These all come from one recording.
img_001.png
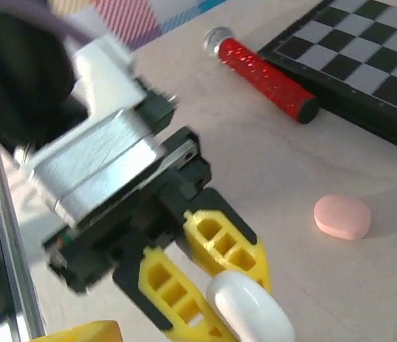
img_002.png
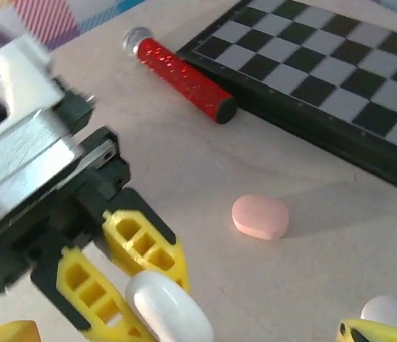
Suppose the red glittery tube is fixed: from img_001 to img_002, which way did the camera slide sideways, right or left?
right
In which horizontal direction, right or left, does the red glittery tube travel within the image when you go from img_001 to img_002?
left
